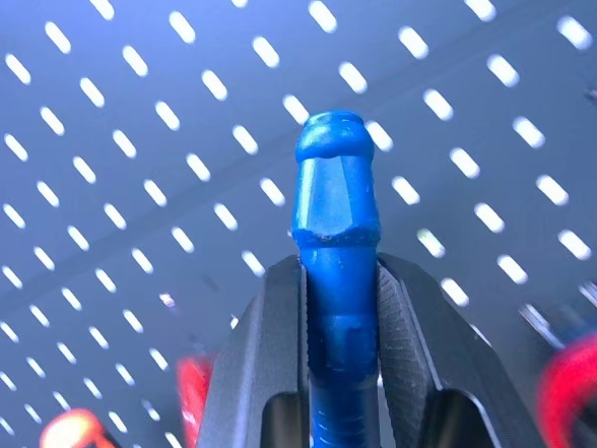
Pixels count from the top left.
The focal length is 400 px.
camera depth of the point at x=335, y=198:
0.09 metres.
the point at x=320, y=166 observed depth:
0.09 metres.
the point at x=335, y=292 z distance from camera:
0.08 metres.
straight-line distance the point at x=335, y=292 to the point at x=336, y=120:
0.04 metres.
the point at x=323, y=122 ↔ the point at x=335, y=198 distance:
0.02 metres.
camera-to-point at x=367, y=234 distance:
0.08 metres.
